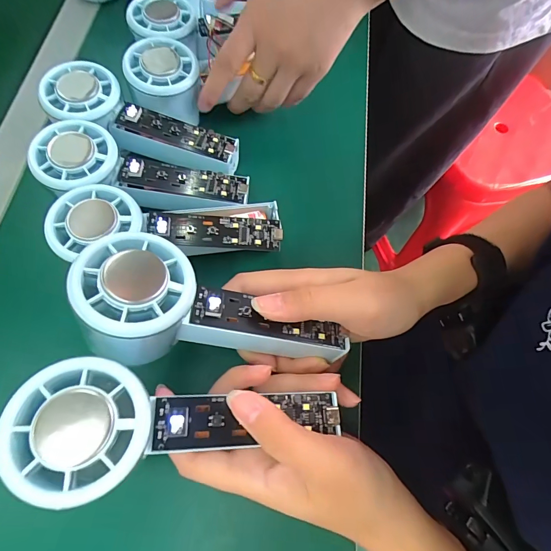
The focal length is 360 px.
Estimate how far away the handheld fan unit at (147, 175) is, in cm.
27.6
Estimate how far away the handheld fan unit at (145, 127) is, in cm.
29.1
